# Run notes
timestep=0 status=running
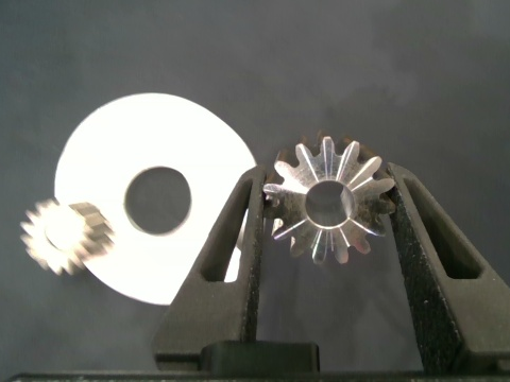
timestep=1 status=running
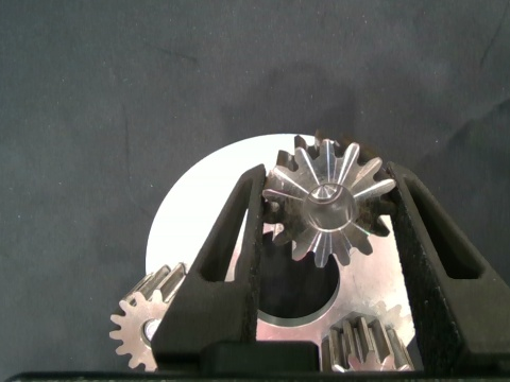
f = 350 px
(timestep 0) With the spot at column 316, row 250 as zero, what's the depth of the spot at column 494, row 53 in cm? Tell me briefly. The spot at column 494, row 53 is farther by 9.7 cm.
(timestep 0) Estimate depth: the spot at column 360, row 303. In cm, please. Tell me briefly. Roughly 23.3 cm from the viewpoint.
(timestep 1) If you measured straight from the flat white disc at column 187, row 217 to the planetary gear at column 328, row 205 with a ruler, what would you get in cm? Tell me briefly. Roughly 8.3 cm.
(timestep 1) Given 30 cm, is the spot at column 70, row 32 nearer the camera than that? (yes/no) yes
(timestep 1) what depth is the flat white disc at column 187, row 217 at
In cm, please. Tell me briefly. It's 16.5 cm away.
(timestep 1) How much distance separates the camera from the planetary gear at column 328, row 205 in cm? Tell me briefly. 10.3 cm, roughly.
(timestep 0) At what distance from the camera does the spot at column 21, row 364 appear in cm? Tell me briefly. I'd estimate 27.4 cm.
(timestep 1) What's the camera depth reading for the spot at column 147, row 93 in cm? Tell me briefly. Approximately 16.4 cm.
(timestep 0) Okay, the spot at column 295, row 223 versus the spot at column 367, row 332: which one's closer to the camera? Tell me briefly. The spot at column 295, row 223, it seems.
